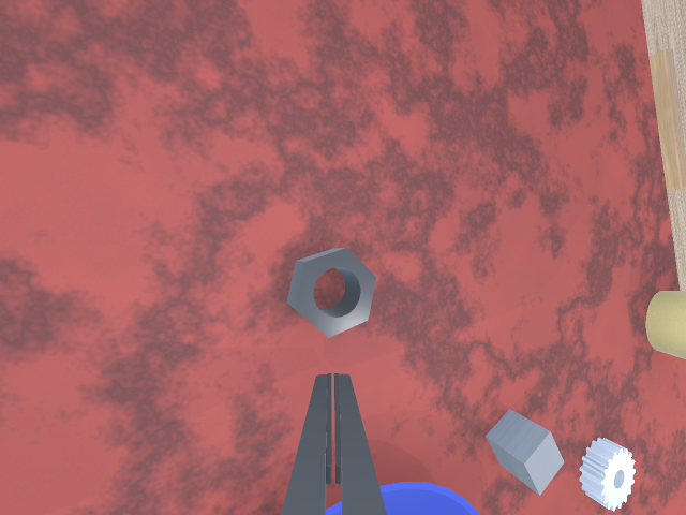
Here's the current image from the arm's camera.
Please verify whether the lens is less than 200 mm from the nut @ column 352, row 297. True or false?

true

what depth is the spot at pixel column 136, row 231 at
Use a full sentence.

The spot at pixel column 136, row 231 sits 101 mm from the camera.

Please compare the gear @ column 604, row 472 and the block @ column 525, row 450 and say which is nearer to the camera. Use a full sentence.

From the camera's viewpoint, the closer of the gear @ column 604, row 472 and the block @ column 525, row 450 is the block.

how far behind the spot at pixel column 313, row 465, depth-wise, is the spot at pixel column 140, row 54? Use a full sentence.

Along the viewing axis, the spot at pixel column 140, row 54 lies beyond the spot at pixel column 313, row 465 by 27 mm.

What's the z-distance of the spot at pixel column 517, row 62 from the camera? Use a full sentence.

From where the picture was taken, the spot at pixel column 517, row 62 is about 173 mm away.

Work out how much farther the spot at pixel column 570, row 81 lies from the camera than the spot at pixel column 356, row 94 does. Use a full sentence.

The spot at pixel column 570, row 81 is more remote from the camera than the spot at pixel column 356, row 94 by 60 mm.

